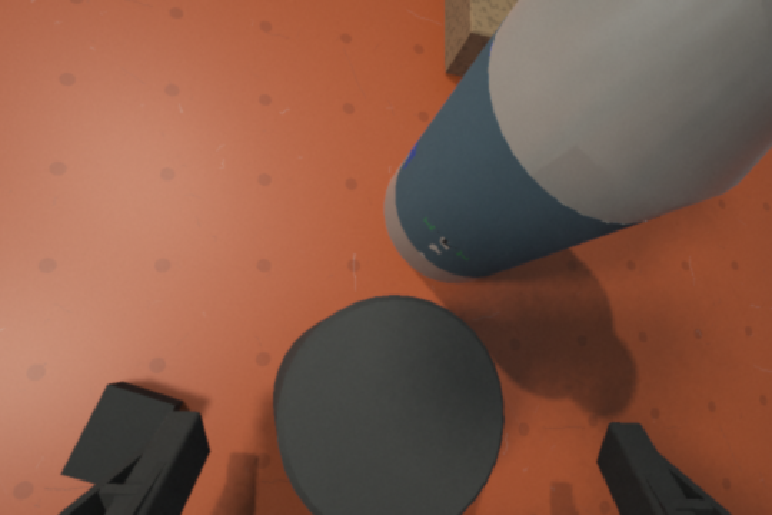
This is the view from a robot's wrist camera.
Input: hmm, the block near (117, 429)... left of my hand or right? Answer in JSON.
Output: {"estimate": "left"}
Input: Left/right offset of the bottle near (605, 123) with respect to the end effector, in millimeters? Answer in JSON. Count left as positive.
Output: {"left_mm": -31}
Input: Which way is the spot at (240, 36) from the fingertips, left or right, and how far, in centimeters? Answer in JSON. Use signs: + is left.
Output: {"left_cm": 6.0}
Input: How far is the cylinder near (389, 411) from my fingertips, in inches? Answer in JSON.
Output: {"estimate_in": 0.5}
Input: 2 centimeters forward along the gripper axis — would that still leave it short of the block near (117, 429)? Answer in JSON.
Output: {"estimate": false}
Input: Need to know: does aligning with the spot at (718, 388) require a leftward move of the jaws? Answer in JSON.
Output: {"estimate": false}
